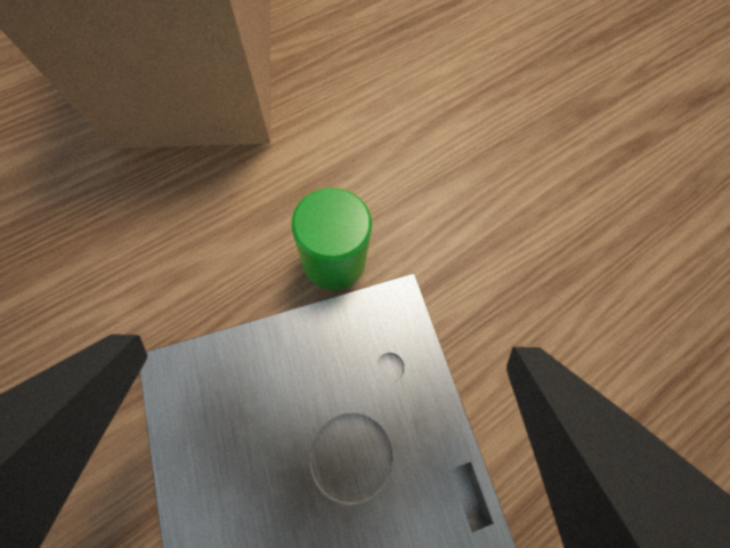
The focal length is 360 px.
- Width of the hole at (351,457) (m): 0.03
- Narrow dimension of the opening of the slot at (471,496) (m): 0.01
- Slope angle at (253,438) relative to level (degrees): 0
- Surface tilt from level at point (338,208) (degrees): 0
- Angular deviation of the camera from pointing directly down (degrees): 19
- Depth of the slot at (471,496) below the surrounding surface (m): 0.01
